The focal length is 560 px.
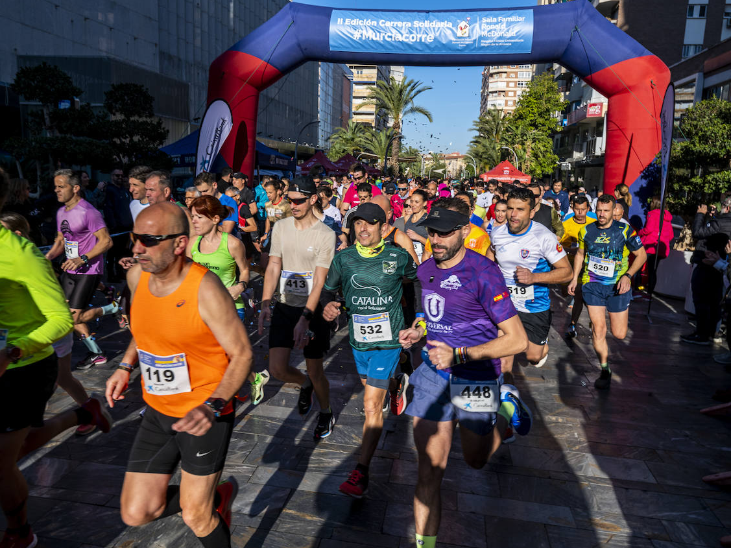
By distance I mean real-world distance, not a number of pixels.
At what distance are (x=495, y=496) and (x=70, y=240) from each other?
4629 mm

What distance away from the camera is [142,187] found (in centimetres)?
622

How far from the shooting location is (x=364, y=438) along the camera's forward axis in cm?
383

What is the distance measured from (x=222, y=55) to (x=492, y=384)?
1299 centimetres

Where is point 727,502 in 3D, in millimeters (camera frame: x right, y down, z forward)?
(2466, 1559, 4002)

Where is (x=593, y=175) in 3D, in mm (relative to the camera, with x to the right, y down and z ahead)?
(18352, -7985, 46526)

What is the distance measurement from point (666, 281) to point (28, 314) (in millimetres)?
11951

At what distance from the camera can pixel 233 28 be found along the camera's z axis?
157 feet

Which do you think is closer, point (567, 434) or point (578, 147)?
point (567, 434)

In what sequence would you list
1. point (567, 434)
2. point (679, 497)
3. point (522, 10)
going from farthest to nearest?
point (522, 10) > point (567, 434) > point (679, 497)

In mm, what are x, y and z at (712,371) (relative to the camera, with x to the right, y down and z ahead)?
(4221, 1185, 7117)

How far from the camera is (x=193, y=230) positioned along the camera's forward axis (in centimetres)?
490

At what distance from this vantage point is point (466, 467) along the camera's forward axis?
14.0ft

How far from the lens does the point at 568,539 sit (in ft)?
11.3

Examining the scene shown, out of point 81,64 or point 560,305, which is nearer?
point 560,305

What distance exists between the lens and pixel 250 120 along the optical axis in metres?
14.2

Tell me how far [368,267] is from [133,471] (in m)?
2.04

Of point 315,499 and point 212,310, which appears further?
point 315,499

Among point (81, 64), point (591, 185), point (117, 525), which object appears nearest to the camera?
point (117, 525)

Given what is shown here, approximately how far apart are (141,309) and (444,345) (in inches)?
59.6

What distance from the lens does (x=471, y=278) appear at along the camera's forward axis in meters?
3.14

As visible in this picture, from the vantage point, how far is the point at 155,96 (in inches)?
1046

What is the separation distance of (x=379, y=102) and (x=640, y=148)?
34718 millimetres
